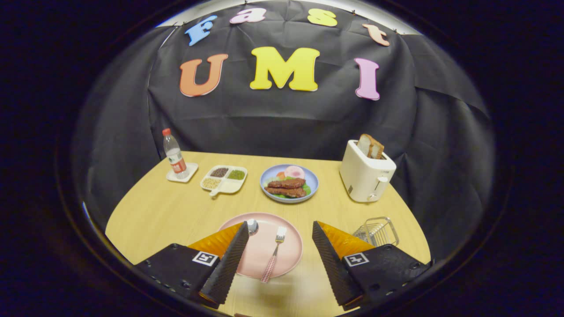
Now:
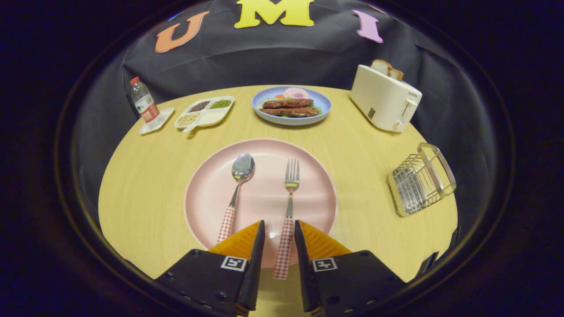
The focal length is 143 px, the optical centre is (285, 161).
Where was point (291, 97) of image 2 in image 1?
[290, 175]
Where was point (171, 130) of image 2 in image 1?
[197, 187]
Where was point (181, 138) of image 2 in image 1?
[205, 197]
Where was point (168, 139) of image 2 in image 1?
[194, 194]
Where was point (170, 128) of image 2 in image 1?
[195, 184]
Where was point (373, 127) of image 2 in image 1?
[350, 200]
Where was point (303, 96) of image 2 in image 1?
[299, 175]
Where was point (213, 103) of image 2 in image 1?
[231, 172]
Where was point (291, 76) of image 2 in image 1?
[295, 147]
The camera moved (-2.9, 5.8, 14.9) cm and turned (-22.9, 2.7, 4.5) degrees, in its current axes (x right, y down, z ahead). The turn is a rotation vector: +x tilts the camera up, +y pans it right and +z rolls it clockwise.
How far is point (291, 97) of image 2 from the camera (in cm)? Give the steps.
In image 1: (290, 175)
Lens distortion: too large to triangulate
Depth by eye ≈ 37.5 cm
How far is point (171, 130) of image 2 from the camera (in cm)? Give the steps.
In image 1: (197, 187)
Lens distortion: too large to triangulate
Depth by eye ≈ 28.5 cm
